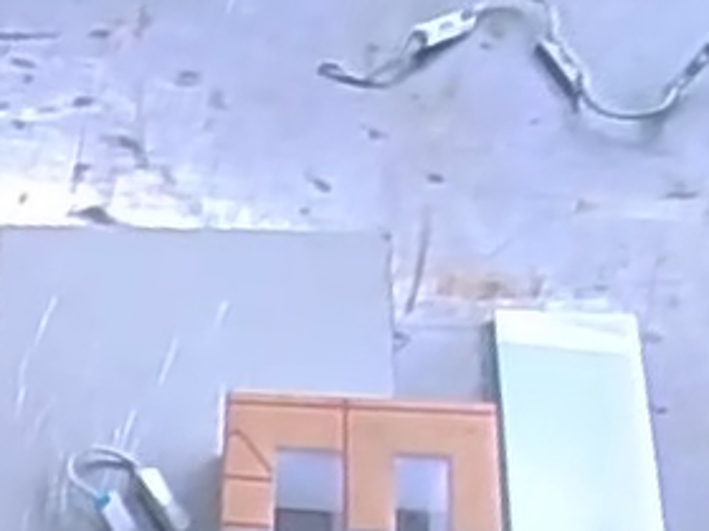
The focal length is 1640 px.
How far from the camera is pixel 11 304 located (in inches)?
22.02

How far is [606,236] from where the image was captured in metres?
0.61

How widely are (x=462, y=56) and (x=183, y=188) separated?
0.13 m

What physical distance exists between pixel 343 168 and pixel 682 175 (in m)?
0.13

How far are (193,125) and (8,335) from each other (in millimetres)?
109

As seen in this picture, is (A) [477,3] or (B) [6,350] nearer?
(B) [6,350]

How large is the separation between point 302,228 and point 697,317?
0.14 m

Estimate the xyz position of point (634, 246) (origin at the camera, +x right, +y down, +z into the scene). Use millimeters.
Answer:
(100, -6, 605)

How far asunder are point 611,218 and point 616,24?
87 millimetres

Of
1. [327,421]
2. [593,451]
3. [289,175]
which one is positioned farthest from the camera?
[289,175]

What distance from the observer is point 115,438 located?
529 millimetres

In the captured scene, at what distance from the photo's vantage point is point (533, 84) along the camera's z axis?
0.64 m

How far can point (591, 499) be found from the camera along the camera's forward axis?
0.54 metres

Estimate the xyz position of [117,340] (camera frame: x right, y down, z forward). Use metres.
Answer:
(-0.080, 0.025, 0.554)

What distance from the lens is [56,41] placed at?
24.37 inches

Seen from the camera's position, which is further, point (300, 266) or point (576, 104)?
point (576, 104)

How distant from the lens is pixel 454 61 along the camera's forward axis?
25.25 inches

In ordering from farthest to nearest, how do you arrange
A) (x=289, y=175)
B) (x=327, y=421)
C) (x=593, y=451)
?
(x=289, y=175)
(x=593, y=451)
(x=327, y=421)

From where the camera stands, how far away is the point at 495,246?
1.950 feet

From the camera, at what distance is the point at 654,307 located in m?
0.59

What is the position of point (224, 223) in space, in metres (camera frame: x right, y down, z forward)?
(-0.046, -0.015, 0.585)

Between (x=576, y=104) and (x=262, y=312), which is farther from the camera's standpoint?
(x=576, y=104)

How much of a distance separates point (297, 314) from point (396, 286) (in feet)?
0.12
